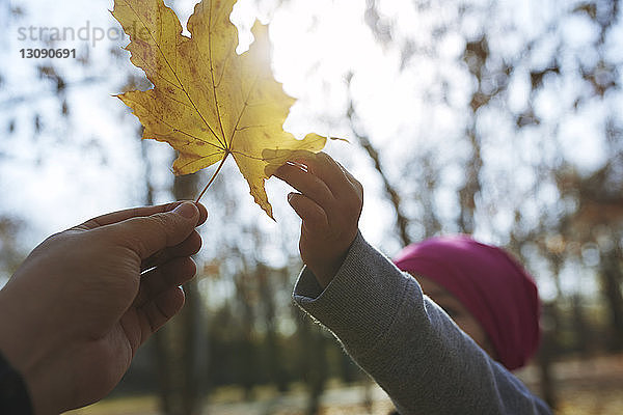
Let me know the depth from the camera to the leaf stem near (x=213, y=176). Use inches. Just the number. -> 16.0
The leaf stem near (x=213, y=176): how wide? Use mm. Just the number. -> 2
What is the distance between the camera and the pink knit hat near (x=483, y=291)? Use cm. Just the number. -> 77.4
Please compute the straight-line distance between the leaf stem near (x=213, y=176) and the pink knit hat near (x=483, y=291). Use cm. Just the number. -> 45.4
